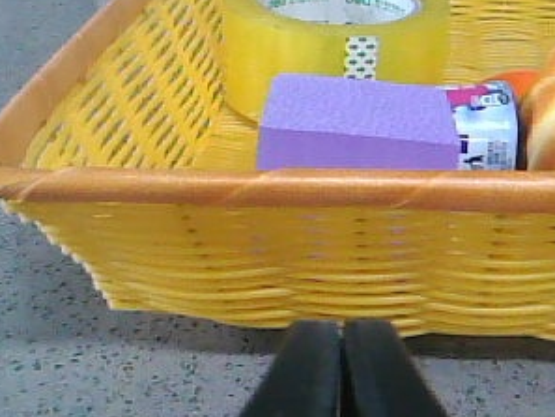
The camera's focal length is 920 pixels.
Query: What is the distance between the camera and the spot at (313, 14) in centimetres? Format: JSON
Result: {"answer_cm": 47.9}
Query: Tell me the distance from the viewpoint to the spot at (81, 300). Give it in centimetres. Format: JSON
Result: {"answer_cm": 32.7}
Query: Estimate the distance between the camera and the spot at (42, 43). Give it in centimetres. Format: JSON
Result: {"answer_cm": 56.9}
Query: Find the depth of the spot at (241, 236). Give it in centimetres. Format: JSON
Result: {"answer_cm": 23.9}
Query: Looking at this photo, what's the depth of the spot at (339, 163) in centimetres? Format: JSON
Result: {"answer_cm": 26.6}
Query: So how far away from us is the spot at (430, 19) in this picture in centimetres? Format: JSON
Result: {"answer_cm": 41.8}
Query: Estimate the camera's range to the spot at (305, 202). Give it in centimetres. Format: JSON
Result: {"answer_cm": 22.6}
Query: Determine the distance from the spot at (241, 236) to the spot at (305, 202). Give it in centimetres. Format: JSON
Result: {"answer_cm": 2.2}
